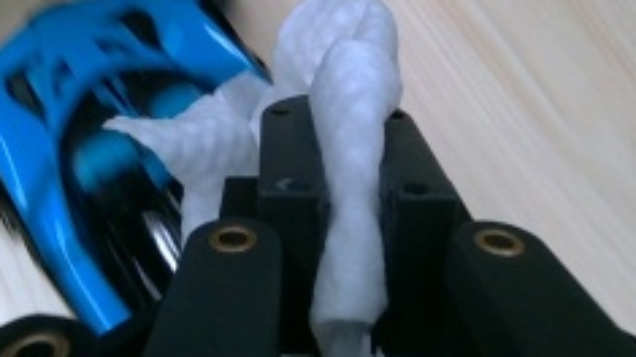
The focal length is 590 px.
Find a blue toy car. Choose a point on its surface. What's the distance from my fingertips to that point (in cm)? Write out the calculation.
Where the fingertips would meet: at (319, 137), depth: about 11.2 cm
Blue toy car: at (120, 55), depth: about 13.8 cm
Ahead = object depth - fingertip depth = 13.8 - 11.2 = 2.6 cm
Right of the fingertips: about -4.5 cm
Down from the fingertips: about -1.8 cm
Total distance = sqrt(ahead^2 + right^2 + down^2) = sqrt(2.6^2 + (-4.5)^2 + (-1.8)^2) = 5.5 cm
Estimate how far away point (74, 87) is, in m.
0.13
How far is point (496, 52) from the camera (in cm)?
17.4
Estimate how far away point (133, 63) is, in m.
0.14
